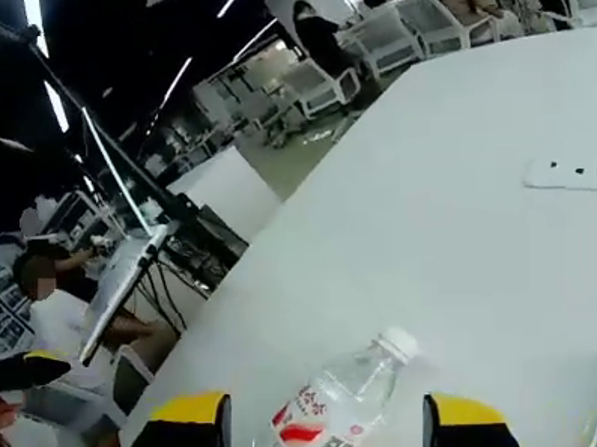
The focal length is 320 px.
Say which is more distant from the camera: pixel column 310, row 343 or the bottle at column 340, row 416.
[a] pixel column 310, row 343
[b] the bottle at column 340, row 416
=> a
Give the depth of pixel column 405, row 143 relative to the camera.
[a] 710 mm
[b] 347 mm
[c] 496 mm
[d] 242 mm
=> c
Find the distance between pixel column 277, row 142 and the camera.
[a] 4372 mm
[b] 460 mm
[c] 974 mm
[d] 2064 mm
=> a
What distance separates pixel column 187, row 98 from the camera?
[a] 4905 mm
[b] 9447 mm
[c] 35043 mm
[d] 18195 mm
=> a
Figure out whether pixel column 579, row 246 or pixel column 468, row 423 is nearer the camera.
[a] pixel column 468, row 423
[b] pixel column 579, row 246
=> a
